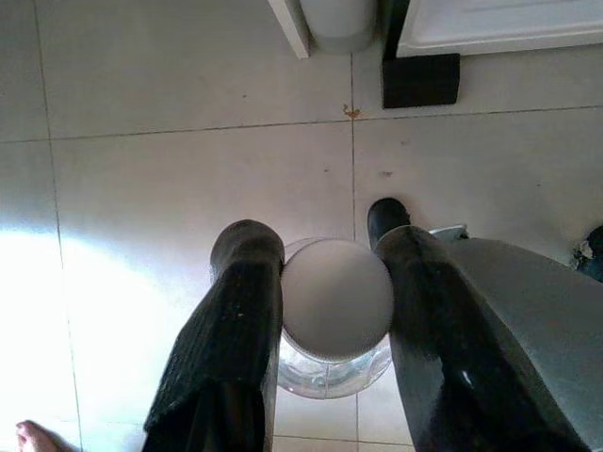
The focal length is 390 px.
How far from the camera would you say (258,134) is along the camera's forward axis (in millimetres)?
661

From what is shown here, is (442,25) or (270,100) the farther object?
(270,100)

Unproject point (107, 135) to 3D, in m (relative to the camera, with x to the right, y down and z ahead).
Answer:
(-0.366, -0.165, 0.711)

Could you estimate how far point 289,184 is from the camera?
662 mm

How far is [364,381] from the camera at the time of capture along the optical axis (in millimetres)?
109

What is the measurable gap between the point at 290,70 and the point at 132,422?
75.8cm

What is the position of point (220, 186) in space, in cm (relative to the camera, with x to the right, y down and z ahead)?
(-15.0, -6.6, 68.3)

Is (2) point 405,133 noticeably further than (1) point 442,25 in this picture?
Yes

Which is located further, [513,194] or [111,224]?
[111,224]

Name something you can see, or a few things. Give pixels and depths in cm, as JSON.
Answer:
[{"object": "jar", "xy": [334, 312], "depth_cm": 8.3}, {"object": "tiled floor", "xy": [169, 169], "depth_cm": 69.6}]

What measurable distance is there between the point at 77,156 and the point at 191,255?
11.51 inches

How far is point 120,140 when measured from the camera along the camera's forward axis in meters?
0.71

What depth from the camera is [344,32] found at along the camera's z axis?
0.53 metres

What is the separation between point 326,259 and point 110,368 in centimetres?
84.5

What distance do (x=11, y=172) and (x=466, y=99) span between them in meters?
0.86

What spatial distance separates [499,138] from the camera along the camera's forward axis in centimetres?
60.7

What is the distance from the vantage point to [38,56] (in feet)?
2.37

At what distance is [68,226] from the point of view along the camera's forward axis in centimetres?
75.0
